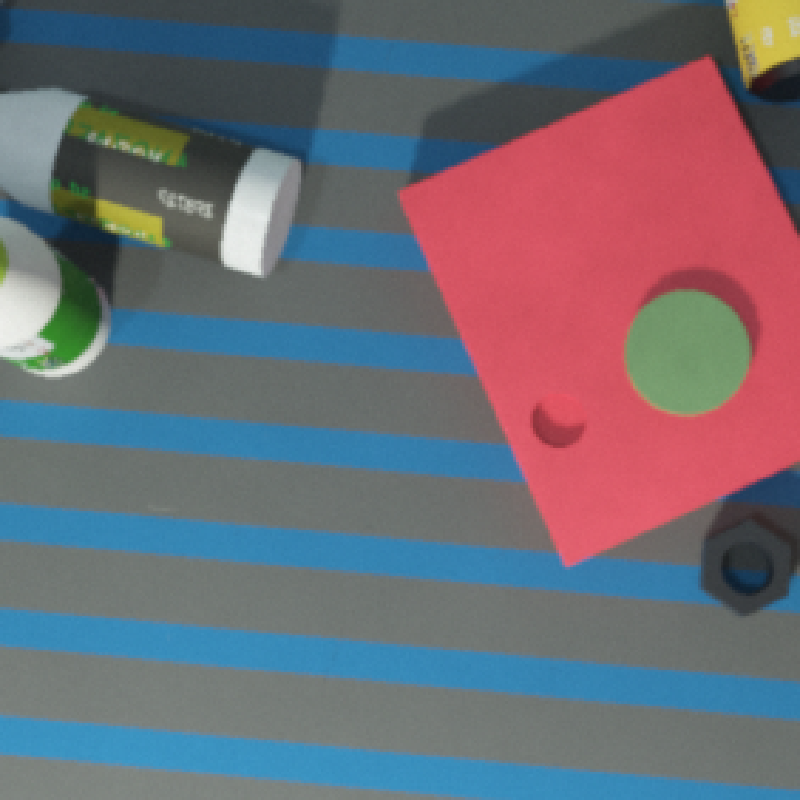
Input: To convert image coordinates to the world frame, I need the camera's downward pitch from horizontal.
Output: 82°.
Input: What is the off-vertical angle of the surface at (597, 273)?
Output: 90°.
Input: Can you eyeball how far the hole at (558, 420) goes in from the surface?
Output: 0.006 metres.
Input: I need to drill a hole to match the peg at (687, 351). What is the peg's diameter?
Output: 0.048 metres.
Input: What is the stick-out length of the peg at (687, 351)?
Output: 0.006 metres.
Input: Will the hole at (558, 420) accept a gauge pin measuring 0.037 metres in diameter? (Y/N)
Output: N.
